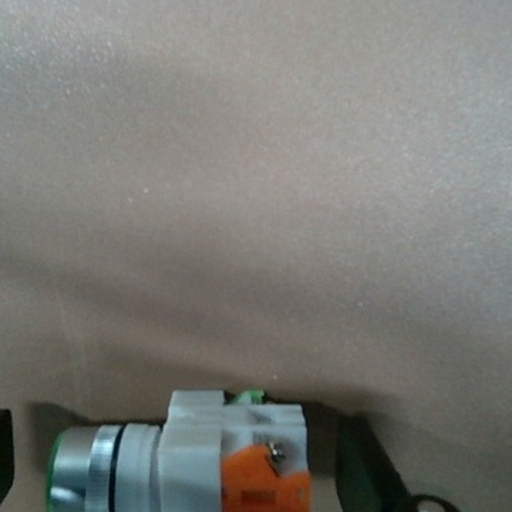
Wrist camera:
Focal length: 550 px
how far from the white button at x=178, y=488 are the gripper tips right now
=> Distance is 4.2 cm.
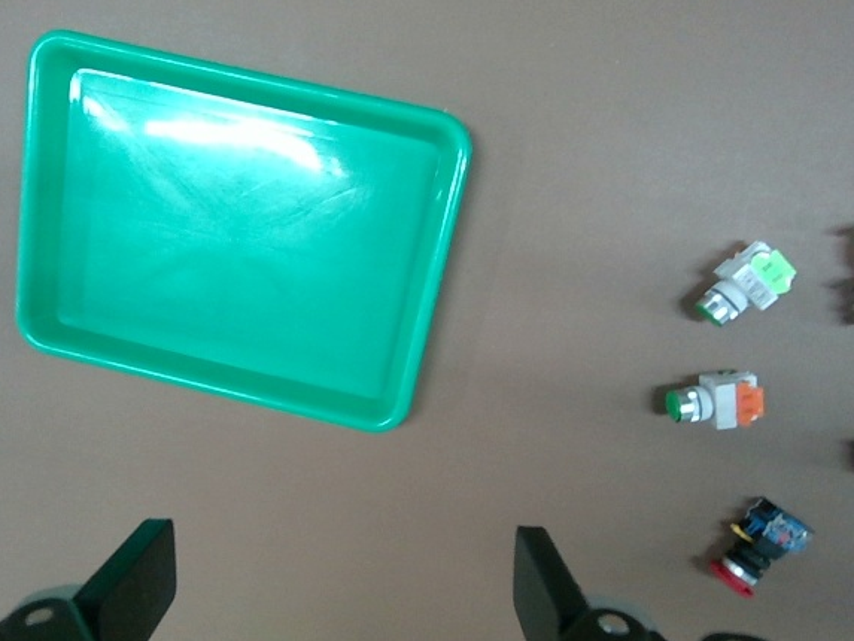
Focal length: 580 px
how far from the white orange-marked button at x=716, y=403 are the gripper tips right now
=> Distance is 38.7 cm.
